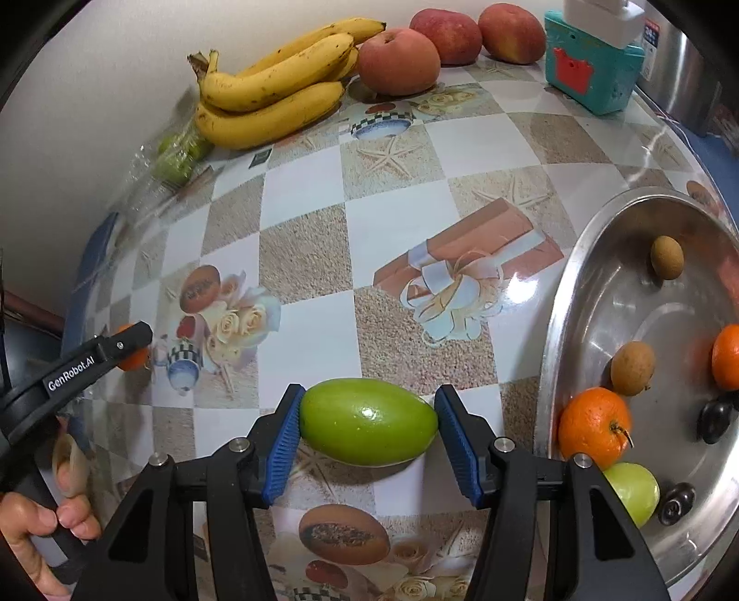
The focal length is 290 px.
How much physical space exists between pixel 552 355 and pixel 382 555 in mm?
127

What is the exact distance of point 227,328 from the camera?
17.4 cm

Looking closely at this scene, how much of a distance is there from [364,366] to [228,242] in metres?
0.145

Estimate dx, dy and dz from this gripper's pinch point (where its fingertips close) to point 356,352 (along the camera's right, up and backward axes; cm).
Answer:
(-0.7, 1.9, -1.5)

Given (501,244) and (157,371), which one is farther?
(157,371)

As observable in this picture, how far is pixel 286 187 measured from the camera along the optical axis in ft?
0.622

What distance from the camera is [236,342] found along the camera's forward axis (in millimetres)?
169

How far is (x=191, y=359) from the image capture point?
180 mm

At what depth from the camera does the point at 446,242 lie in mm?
144

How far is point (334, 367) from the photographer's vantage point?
0.145 metres

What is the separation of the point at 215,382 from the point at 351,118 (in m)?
0.232

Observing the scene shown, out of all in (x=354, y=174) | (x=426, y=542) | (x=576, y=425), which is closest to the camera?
(x=576, y=425)

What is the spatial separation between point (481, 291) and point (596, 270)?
0.061 m

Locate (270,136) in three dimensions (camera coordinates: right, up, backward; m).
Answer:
(-0.089, 0.166, -0.210)

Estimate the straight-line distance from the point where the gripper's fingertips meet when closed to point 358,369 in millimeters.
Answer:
17

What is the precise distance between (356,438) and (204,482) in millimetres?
54

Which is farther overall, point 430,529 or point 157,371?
point 157,371

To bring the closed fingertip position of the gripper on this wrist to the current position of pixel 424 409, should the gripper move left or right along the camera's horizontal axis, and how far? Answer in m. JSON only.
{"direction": "right", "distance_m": 0.020}

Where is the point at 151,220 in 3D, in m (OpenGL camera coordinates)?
(-0.273, 0.123, -0.265)

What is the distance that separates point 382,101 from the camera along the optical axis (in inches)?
7.69

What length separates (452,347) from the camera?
0.130m

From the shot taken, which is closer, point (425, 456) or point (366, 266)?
point (425, 456)

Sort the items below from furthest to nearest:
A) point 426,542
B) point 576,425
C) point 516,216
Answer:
point 516,216 → point 426,542 → point 576,425

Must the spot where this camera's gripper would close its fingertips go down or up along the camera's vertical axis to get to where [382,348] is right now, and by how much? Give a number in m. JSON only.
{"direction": "up", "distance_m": 0.021}

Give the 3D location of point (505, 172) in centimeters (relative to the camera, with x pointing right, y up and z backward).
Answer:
(8.5, 8.9, -14.2)

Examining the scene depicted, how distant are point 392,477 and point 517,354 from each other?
8.3 cm

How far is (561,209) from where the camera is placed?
0.126 metres
